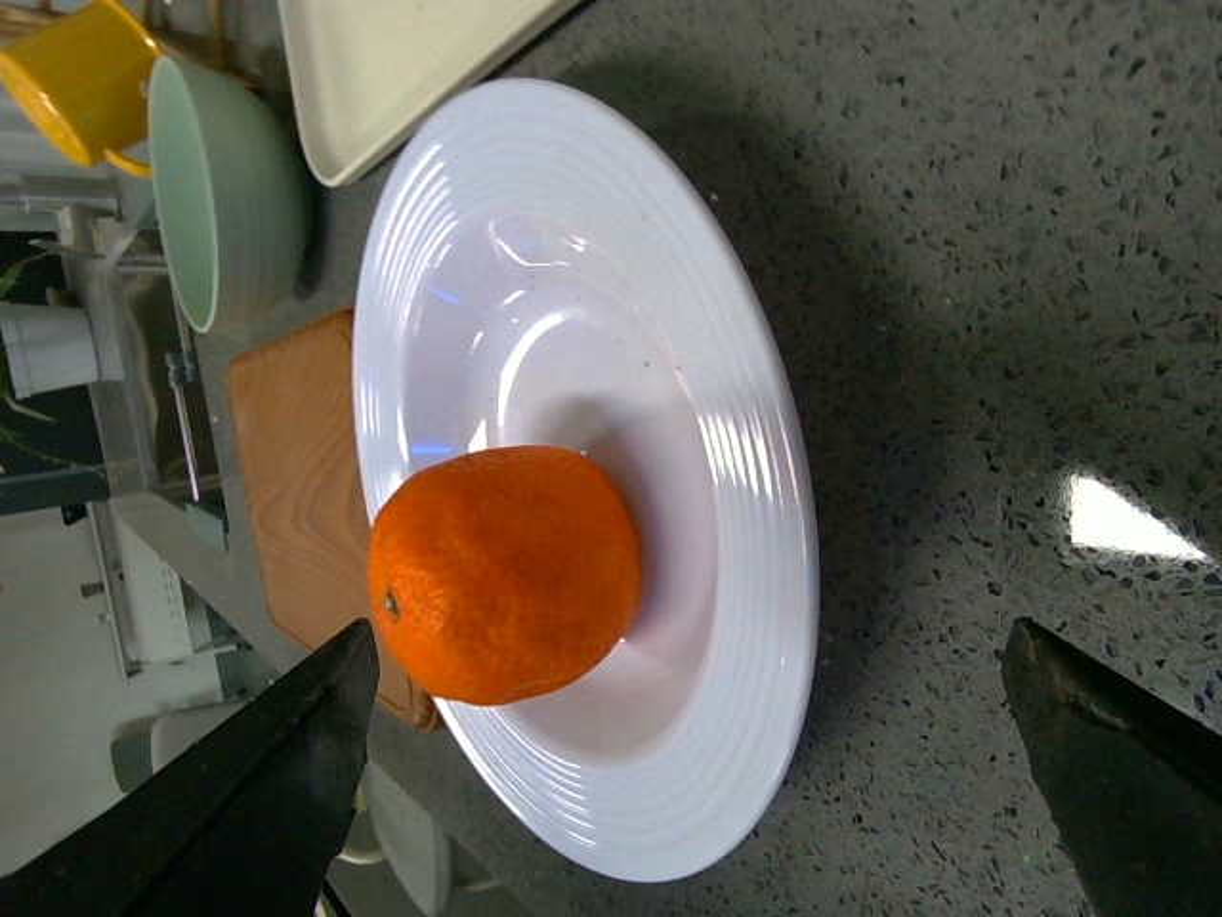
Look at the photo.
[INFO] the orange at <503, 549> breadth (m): 0.075
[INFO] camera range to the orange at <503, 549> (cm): 18.5
